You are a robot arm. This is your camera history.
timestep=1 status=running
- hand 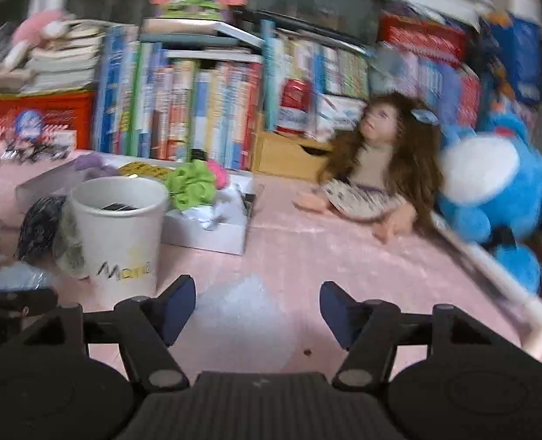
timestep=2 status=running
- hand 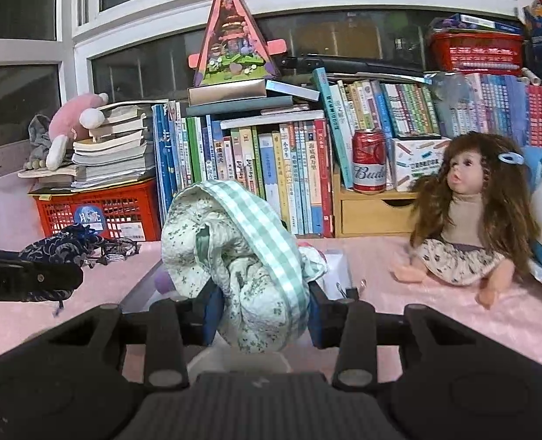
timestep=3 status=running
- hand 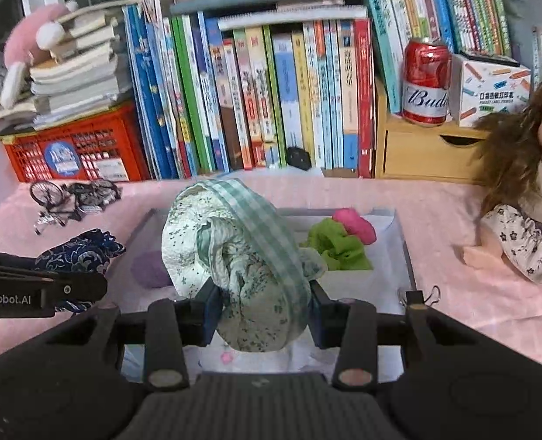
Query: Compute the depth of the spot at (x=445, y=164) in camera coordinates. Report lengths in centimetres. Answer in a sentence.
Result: The spot at (x=445, y=164) is at a depth of 43 centimetres.
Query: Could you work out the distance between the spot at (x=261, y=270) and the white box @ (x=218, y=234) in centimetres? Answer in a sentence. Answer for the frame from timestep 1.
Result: Measured in 3D, the distance from the spot at (x=261, y=270) to the white box @ (x=218, y=234) is 6 centimetres.
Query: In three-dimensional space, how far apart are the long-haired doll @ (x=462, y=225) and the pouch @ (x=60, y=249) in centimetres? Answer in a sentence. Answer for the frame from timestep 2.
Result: A straight line from the long-haired doll @ (x=462, y=225) to the pouch @ (x=60, y=249) would be 50 centimetres long.
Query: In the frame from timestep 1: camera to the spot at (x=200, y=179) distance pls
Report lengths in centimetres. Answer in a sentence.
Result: The depth of the spot at (x=200, y=179) is 40 centimetres.
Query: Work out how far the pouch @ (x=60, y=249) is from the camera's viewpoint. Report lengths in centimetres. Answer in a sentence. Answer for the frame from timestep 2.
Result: Looking through the camera, the pouch @ (x=60, y=249) is about 21 centimetres away.
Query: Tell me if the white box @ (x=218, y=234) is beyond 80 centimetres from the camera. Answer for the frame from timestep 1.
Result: No
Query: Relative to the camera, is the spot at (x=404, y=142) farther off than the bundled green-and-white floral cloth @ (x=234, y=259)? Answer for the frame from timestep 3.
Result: Yes
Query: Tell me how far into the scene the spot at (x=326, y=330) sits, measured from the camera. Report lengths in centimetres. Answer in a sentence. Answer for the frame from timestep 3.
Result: The distance between the camera and the spot at (x=326, y=330) comes out to 10 centimetres.
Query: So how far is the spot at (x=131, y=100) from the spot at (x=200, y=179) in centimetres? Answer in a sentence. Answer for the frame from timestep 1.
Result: Taking depth into account, the spot at (x=131, y=100) and the spot at (x=200, y=179) are 38 centimetres apart.
